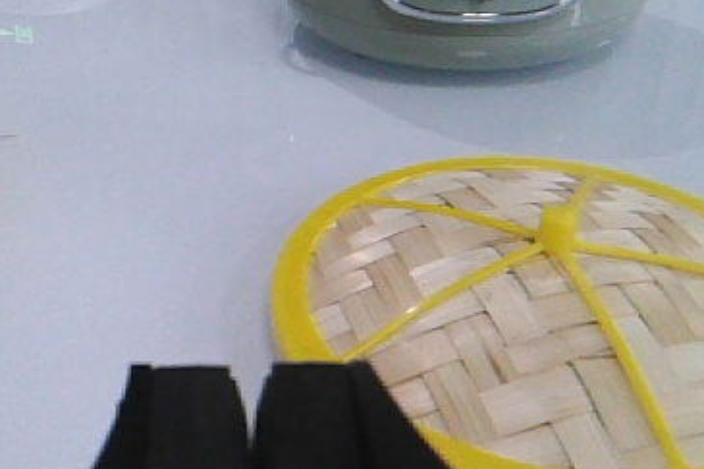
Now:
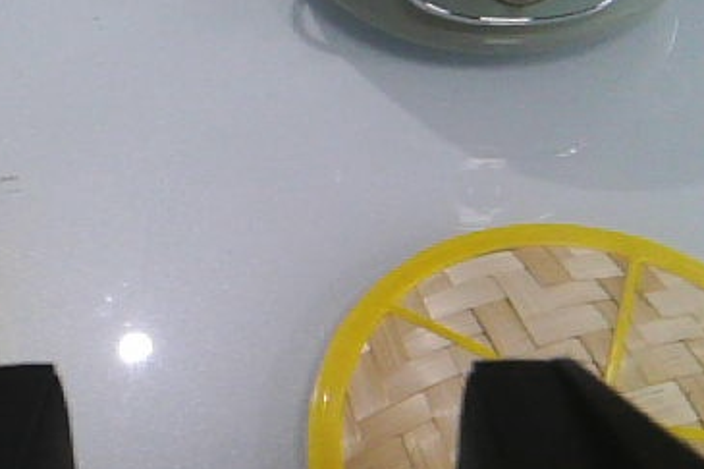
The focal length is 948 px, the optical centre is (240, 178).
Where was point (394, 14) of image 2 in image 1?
[371, 24]
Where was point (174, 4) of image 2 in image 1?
[176, 46]
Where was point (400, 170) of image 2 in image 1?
[374, 142]
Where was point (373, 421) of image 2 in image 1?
[337, 263]
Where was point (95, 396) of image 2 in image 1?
[67, 271]
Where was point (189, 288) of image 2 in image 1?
[168, 207]
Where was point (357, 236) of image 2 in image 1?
[332, 180]
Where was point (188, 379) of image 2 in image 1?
[159, 263]
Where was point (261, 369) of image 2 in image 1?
[232, 258]
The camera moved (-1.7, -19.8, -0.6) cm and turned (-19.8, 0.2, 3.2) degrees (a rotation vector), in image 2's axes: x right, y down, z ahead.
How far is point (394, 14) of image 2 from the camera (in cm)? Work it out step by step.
Same point in image 1: (371, 24)
Lens distortion: small
With the camera's turn undone = (371, 24) rotated by (19.8, -0.2, -3.2) degrees = (364, -356)
Parallax in y = -356 - 14 = -370 px
Pixels from centre = -356 - 178 = -534 px
Depth = (focal length * move down - pixels from centre * move ahead) / parallax = (948 * (-19.8) - (-534) * (-0.6)) / (-370) = (-18770.4 - 320.4) / (-370) = -19090.8 / (-370) = 51.6 cm
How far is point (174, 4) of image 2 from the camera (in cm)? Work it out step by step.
Same point in image 1: (176, 46)
Lens distortion: small
With the camera's turn undone = (176, 46) rotated by (19.8, -0.2, -3.2) degrees = (147, -316)
Parallax in y = -316 - 4 = -320 px
Pixels from centre = -316 - 178 = -494 px
Depth = (focal length * move down - pixels from centre * move ahead) / parallax = (948 * (-19.8) - (-494) * (-0.6)) / (-320) = (-18770.4 - 296.4) / (-320) = -19066.8 / (-320) = 59.6 cm
